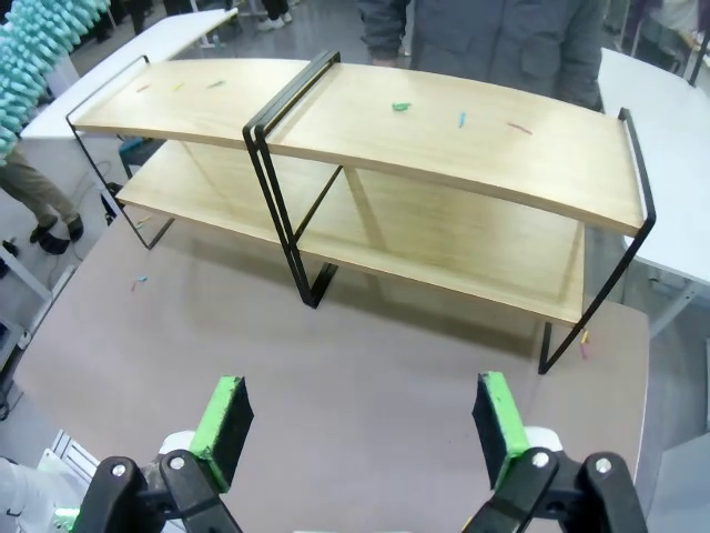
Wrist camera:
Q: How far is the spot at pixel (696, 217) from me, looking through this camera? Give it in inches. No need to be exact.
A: The depth is 28 inches.
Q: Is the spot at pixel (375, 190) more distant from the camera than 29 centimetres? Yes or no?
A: yes
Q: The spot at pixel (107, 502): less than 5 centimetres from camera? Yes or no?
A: no
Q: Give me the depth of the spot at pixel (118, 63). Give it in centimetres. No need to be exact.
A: The spot at pixel (118, 63) sits about 155 centimetres away.
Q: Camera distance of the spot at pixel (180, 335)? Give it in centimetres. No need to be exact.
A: Estimated at 67 centimetres.
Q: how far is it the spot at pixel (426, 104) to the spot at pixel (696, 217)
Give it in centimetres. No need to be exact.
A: Straight line: 78 centimetres.
